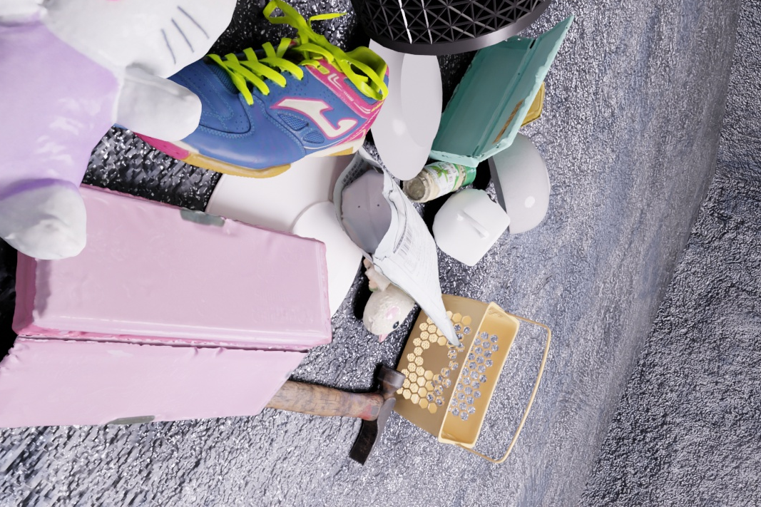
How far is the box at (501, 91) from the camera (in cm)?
74.3
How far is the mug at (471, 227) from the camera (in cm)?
79.0
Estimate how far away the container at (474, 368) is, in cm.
84.6
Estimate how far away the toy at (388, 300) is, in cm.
73.8
